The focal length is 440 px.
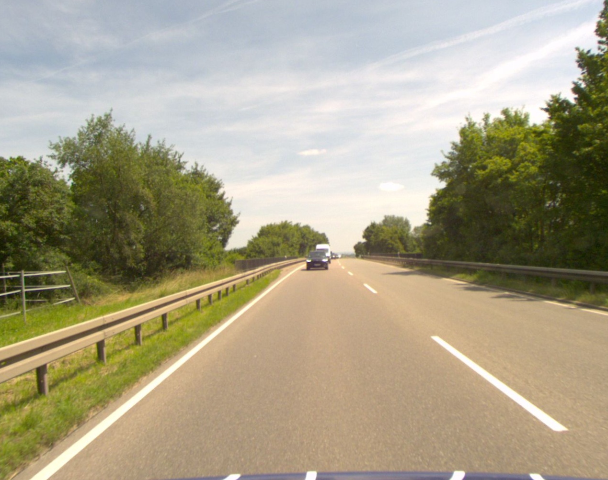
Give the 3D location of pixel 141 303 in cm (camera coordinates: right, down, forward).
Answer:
(-646, 252, 1734)

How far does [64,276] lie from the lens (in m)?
16.9

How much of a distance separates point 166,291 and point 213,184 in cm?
1687

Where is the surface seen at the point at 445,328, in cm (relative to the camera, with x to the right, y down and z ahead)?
(286, 179, 868)

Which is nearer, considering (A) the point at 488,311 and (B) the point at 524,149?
(A) the point at 488,311

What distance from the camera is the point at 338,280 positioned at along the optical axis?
23528 millimetres

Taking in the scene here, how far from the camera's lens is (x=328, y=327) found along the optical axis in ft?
30.4

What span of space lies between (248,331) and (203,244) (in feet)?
59.8

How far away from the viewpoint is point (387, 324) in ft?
30.8

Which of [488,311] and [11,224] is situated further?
[11,224]

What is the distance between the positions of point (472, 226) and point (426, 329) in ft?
67.5

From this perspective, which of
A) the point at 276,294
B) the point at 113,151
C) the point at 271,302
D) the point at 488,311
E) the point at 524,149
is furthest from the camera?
the point at 524,149

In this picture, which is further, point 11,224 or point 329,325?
point 11,224

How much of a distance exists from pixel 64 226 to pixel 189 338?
13.8 meters

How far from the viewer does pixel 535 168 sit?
67.1 ft

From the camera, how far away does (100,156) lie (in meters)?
19.2

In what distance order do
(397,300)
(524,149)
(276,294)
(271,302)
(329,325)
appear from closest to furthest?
(329,325) → (397,300) → (271,302) → (276,294) → (524,149)

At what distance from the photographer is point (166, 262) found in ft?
75.3

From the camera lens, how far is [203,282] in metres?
19.6

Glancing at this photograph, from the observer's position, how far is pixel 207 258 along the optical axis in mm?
28067

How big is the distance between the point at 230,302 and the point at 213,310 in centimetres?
155

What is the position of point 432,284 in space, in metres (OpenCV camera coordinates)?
(5.74, 1.99, 19.21)

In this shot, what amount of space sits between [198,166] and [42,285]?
18.1 meters
